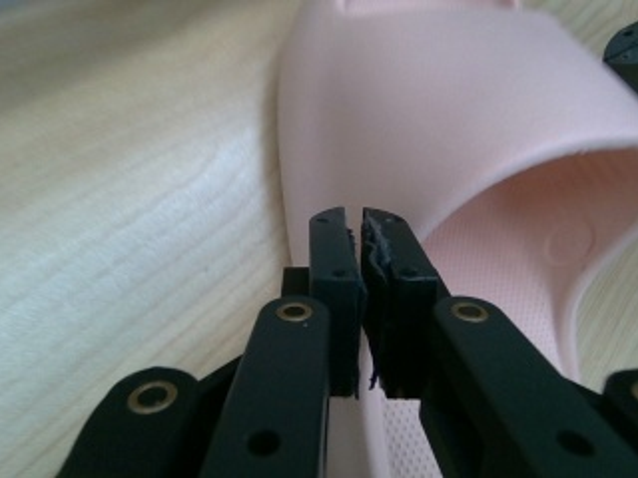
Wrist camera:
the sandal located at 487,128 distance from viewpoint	0.109 m
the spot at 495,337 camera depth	0.065 m
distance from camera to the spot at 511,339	0.064 m
